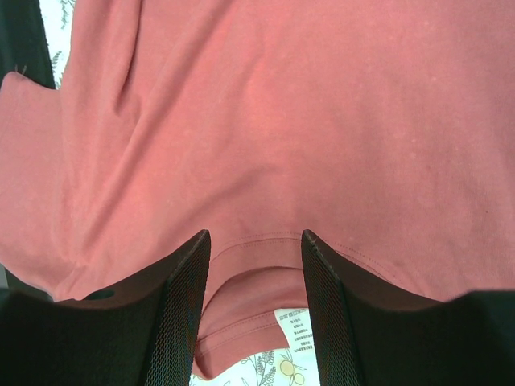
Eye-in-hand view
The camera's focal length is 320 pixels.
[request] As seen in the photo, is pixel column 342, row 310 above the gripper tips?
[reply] No.
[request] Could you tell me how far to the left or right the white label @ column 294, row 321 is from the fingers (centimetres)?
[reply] 3 cm to the right, roughly.
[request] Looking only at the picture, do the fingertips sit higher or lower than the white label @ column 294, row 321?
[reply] The fingertips are higher in the picture.
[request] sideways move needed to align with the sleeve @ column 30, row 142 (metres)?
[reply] Roughly 0.22 m to the left for the sleeve @ column 30, row 142.
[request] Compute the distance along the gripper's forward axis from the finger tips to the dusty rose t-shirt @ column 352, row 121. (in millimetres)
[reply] 86 mm.
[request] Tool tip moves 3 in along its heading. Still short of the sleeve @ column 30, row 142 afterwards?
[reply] Yes.
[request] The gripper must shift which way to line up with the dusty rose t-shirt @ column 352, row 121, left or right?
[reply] It's right for the dusty rose t-shirt @ column 352, row 121.
